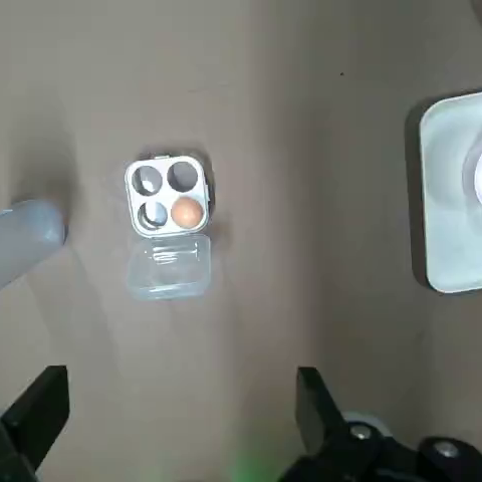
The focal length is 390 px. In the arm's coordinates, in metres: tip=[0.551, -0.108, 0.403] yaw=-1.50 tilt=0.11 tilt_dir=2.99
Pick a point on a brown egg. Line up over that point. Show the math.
Brown egg: at (187, 213)
Spot straight below the gripper: (211, 216)
Offset right in the image ≈ -0.029 m
Offset up in the image ≈ 0.012 m
Image right, in the arm's axes = (cos(yaw), sin(yaw)) = (cos(-1.50), sin(-1.50)) = (0.071, -0.997)
Image up, in the arm's axes = (-sin(yaw), cos(yaw)) = (0.997, 0.071)
Move = offset right × image right + offset up × image up = -0.029 × (0.071, -0.997) + 0.012 × (0.997, 0.071) = (0.010, 0.030) m
New position = tip + move = (0.551, -0.108) + (0.010, 0.030) = (0.561, -0.078) m
Distance to move = √(0.010² + 0.030²) = 0.032 m
Lined up before the move (within 0.02 m)? 0.032 ≥ 0.02, so no
